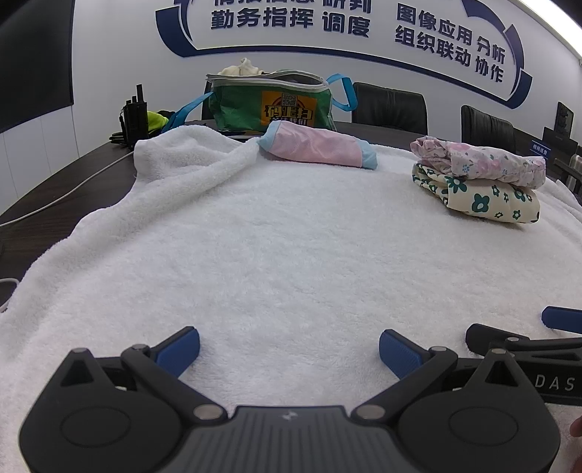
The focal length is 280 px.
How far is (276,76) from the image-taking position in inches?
21.65

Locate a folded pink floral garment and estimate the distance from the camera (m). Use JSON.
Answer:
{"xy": [488, 164], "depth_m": 0.269}

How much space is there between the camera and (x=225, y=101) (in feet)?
1.895

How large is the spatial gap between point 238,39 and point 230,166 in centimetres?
236.3

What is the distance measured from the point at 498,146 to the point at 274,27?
2.005 metres

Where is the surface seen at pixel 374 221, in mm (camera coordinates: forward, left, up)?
(283, -87, 16)

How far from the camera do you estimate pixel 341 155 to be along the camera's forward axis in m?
0.431

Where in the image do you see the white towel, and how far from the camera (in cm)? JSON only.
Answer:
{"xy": [291, 250], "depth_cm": 23.1}

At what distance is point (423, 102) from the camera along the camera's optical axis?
4.789 feet

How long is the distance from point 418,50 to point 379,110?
1.378 metres

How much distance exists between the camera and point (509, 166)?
0.265 meters

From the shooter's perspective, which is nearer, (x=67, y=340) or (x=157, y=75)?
(x=67, y=340)

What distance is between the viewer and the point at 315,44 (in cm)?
204.1

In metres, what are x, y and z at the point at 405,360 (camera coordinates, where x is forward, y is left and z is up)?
(0.108, -0.051, -0.054)

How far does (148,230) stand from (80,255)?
2.92 inches

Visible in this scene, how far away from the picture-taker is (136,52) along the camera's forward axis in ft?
6.209

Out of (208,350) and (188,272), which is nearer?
(208,350)

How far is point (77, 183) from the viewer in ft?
1.282

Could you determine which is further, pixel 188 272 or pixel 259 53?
pixel 259 53
